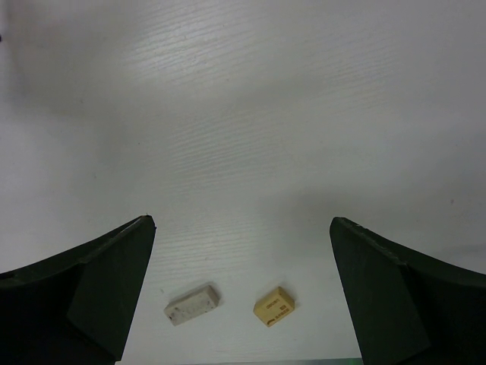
If the photo were cut along a vertical line running between the whitish speckled eraser at (201, 300) and the small tan eraser at (276, 306), which piece would hold the small tan eraser at (276, 306), the right or left one? Answer: right
Sliding the whitish speckled eraser at (201, 300) straight sideways in the image until it meets the small tan eraser at (276, 306), which direction would it travel: left or right? Answer: right
